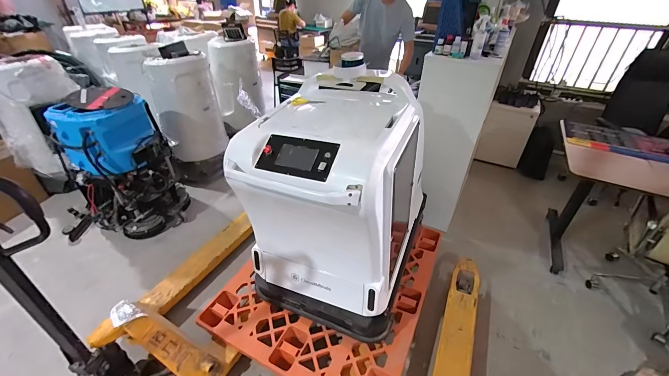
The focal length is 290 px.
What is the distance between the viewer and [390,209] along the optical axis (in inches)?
40.69

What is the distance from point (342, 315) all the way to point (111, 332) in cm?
91.3

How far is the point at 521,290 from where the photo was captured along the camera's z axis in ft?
6.01

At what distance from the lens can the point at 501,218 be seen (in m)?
2.21

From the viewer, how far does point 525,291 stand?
1.82m

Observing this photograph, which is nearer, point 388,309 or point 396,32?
point 388,309

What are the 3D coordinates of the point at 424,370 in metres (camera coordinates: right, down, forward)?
(0.438, 0.888, 1.437)

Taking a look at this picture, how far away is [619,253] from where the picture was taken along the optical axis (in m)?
1.85

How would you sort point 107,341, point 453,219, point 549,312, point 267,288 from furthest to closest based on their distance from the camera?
1. point 453,219
2. point 549,312
3. point 267,288
4. point 107,341

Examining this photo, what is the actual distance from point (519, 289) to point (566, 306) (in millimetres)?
237

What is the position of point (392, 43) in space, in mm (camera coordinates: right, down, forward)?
(481, -1209, 2462)

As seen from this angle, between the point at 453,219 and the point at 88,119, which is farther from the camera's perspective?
the point at 453,219

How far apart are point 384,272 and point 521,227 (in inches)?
56.03

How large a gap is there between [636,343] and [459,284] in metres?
0.84

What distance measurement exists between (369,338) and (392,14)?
90.17 inches

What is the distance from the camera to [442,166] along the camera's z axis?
1821 mm

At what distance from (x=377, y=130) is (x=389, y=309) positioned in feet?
2.64

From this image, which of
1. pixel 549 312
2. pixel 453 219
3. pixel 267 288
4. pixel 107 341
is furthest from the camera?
pixel 453 219

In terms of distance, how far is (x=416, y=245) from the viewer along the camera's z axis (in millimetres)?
1843

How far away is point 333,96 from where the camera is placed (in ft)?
4.51

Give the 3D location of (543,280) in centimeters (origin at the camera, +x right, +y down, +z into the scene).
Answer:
(129.3, 56.9, 182.3)

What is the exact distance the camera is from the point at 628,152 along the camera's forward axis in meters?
1.61

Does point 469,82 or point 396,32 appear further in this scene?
point 396,32
